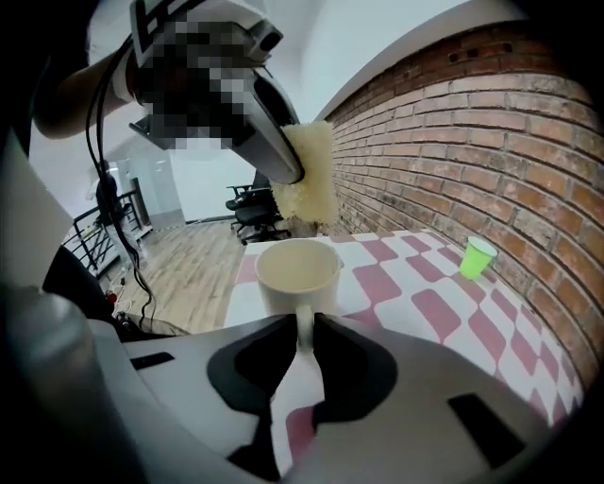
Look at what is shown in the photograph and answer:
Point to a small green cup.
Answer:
[478,257]

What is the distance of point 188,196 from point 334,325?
326.4cm

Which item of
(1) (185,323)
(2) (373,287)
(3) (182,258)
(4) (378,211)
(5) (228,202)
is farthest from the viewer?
(5) (228,202)

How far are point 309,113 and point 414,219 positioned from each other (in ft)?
5.73

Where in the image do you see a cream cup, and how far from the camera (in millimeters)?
(297, 272), 169 millimeters

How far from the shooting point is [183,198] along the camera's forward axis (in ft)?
7.37

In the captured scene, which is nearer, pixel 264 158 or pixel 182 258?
pixel 264 158

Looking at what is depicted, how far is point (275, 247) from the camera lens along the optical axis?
6.25 inches

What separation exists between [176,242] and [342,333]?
2727mm

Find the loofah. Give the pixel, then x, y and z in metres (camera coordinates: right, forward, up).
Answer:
(310, 180), at (0.006, 0.114, 0.053)

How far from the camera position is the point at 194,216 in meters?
2.44

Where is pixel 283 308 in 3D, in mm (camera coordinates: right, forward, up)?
(-18, 124, -60)

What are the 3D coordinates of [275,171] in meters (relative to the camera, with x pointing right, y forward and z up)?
(-0.022, 0.102, 0.055)

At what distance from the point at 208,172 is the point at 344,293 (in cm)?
297.1

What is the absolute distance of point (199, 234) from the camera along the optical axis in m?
2.07

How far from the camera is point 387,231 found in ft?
2.20

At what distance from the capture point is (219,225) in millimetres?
2391

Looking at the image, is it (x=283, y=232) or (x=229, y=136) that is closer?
(x=229, y=136)

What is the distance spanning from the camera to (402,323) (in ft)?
0.51

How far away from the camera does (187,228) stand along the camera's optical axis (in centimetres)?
234.4
